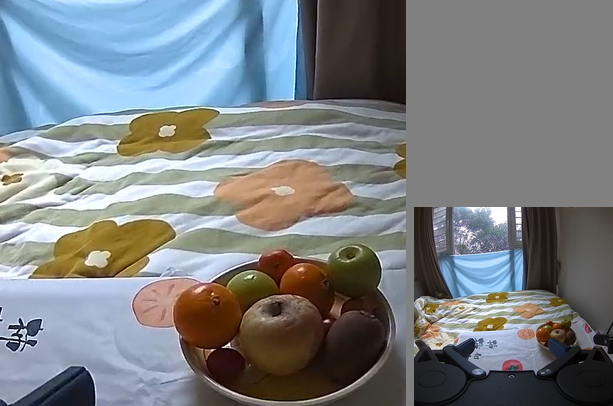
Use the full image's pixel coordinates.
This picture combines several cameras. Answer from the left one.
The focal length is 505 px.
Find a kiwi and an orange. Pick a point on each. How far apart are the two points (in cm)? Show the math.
Kiwi: at (355, 338), depth ≈ 42.7 cm
Orange: at (208, 316), depth ≈ 43.3 cm
Difference in the image plane ≈ 12.8 cm
Depth difference = 43.3 − 42.7 = 0.6 cm
Total distance = √(difference in the image plane² + depth difference²) = √(12.8² + 0.6²) = 12.8 cm
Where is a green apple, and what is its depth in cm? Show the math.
Location: (355, 270)
Edge pixels: (327, 271), (381, 271)
Size in pixels = 381 − 327 = 54 px
Real size ≈ 5.2 cm
Distance from the camera = focal length × real size ÷ size in pixels = 505 × 5.2 ÷ 54 = 48.6 cm
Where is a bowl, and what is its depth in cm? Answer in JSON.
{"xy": [286, 398], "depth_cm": 42.5}
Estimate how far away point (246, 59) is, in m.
1.699
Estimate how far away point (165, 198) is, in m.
1.095
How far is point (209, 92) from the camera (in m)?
1.751
